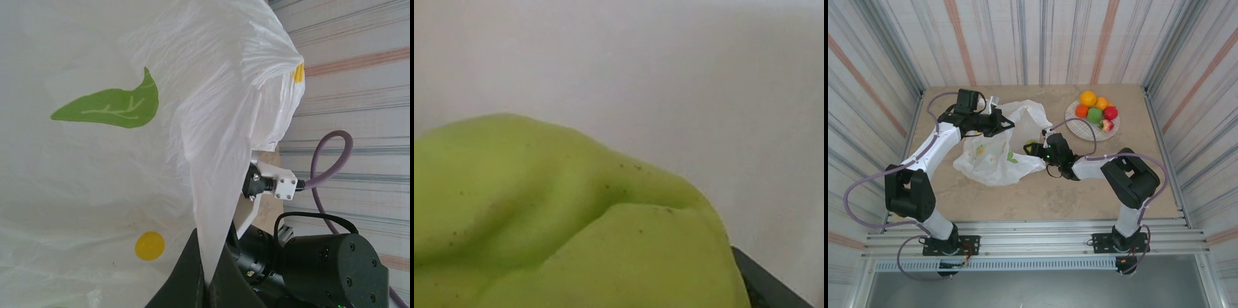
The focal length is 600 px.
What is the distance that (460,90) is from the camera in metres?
0.223

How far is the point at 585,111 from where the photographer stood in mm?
191

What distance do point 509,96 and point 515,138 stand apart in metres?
0.127

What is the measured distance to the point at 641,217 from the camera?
8.3 centimetres

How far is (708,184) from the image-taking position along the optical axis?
0.544 ft

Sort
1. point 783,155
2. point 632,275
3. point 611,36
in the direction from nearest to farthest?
point 632,275
point 783,155
point 611,36

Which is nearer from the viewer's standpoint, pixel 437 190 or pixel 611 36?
pixel 437 190

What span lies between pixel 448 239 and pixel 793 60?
11.5cm

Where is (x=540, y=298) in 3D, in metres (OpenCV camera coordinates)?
(-0.010, 0.017, 0.074)

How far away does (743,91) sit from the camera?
0.168m

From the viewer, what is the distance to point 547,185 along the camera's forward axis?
0.082 m

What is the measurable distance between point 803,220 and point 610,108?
0.064 metres

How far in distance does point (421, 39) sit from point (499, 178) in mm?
184

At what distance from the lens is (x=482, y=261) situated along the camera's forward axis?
7.8 centimetres

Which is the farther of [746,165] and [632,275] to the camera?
[746,165]

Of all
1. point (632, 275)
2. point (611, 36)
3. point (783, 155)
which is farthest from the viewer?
point (611, 36)

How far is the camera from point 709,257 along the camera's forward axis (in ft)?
0.276

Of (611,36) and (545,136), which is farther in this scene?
(611,36)

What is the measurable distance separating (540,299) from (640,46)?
126mm

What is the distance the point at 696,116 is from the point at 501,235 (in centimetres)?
10.3

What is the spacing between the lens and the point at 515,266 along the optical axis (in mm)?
78

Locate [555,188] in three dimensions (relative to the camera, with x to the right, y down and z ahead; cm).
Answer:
(-0.9, 0.5, 8.2)

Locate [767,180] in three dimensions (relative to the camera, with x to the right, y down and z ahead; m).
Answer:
(0.036, 0.006, 0.159)
